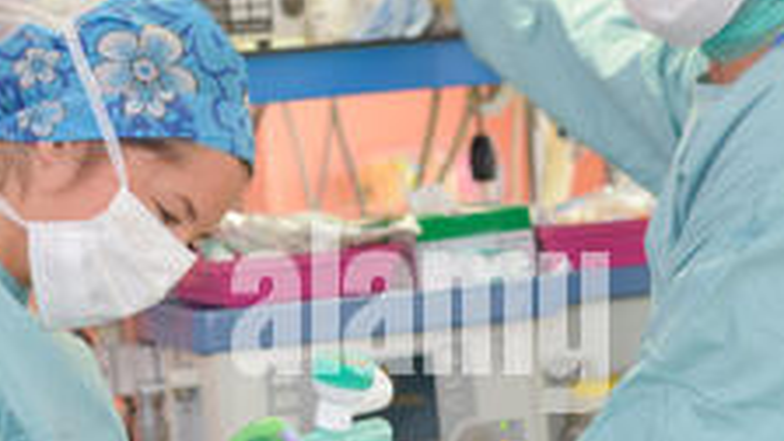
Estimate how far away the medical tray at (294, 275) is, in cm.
212.7
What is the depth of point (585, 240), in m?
2.281
